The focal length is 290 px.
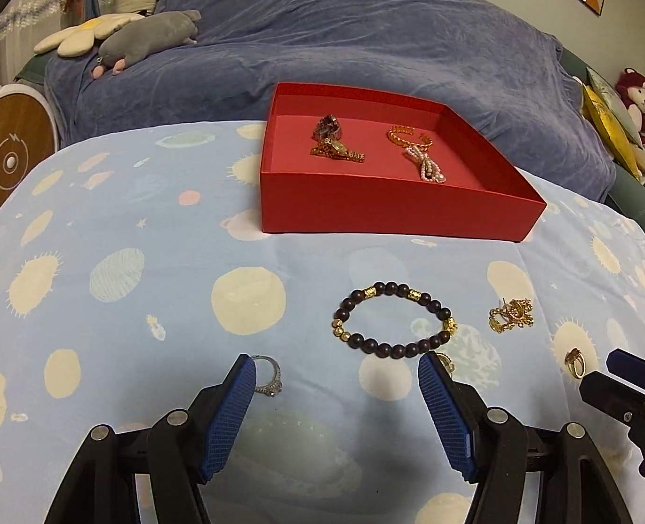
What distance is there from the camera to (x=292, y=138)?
1.004 ft

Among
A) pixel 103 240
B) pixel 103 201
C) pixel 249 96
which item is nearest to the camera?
pixel 103 240

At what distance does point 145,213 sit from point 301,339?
0.168 meters

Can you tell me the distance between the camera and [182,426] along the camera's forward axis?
0.066 m

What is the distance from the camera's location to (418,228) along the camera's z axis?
0.695 feet

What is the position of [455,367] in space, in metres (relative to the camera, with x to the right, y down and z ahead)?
(0.077, 0.060, 0.148)

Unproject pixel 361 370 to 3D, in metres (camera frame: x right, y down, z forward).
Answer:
(0.020, 0.056, 0.144)

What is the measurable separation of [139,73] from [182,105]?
8.67 inches

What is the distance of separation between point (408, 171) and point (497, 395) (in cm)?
23.0

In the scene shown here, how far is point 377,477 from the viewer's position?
0.348 ft

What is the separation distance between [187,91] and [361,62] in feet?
1.612

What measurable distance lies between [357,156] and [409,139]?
10.7 cm

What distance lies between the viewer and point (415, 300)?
0.177 metres

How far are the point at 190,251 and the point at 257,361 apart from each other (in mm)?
92

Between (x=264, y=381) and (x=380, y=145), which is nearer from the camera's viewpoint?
(x=264, y=381)

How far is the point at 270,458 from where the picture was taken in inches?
4.28

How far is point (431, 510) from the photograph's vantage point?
3.67 inches

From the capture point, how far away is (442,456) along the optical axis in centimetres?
11.3

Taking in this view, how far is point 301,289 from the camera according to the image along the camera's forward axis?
0.570 feet

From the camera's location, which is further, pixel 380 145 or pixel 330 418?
pixel 380 145

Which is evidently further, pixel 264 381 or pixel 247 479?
pixel 264 381

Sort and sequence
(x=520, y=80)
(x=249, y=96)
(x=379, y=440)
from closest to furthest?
1. (x=379, y=440)
2. (x=249, y=96)
3. (x=520, y=80)

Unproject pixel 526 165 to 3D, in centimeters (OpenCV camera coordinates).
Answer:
(65.7, -33.2, 74.5)
